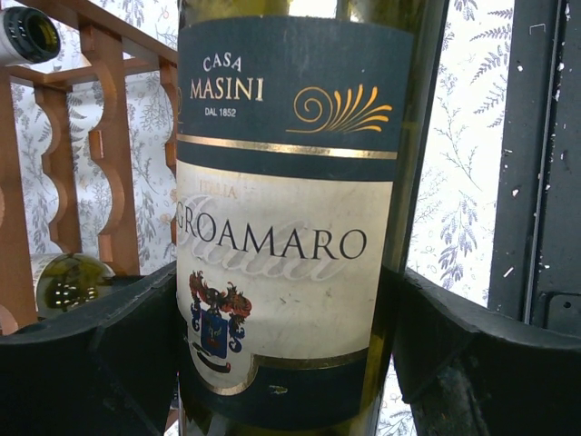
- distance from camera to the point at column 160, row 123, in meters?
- 0.474 meters
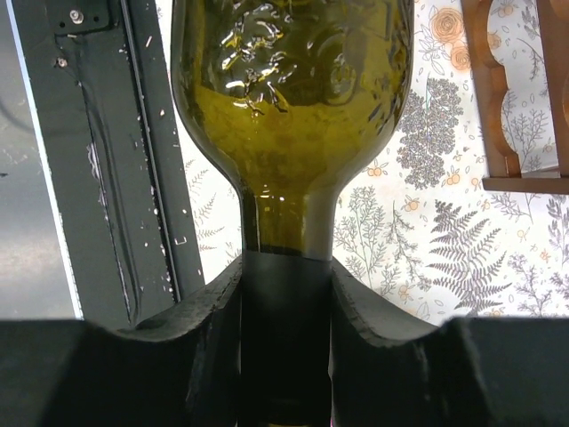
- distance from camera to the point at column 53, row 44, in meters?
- 0.405 meters
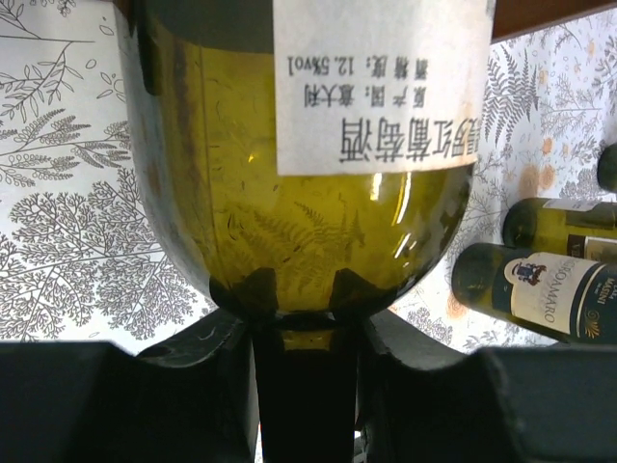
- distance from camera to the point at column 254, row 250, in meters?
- 0.064 meters
